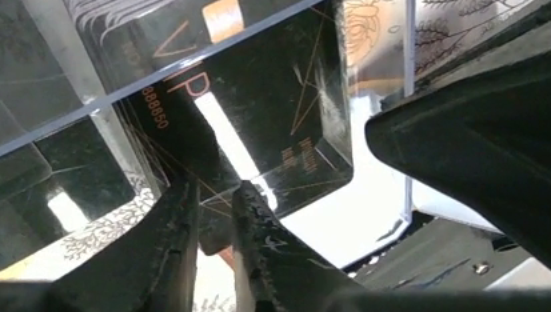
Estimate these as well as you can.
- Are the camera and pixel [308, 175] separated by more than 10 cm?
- yes
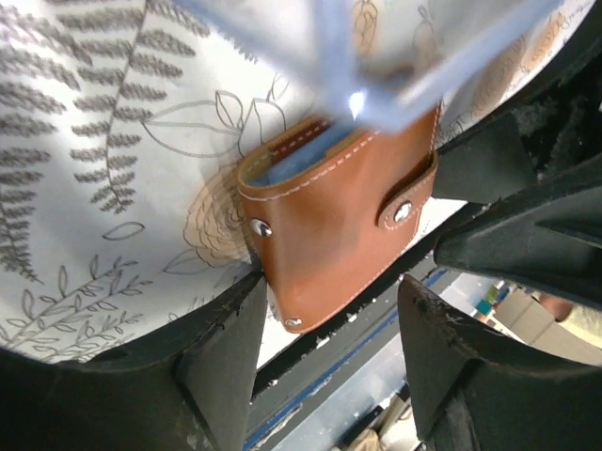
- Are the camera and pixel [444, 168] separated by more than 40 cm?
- no
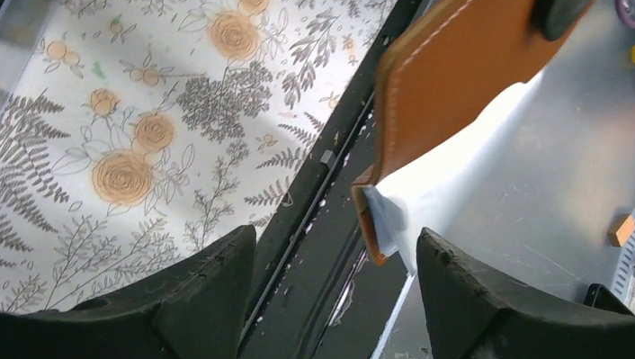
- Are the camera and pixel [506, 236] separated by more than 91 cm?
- no
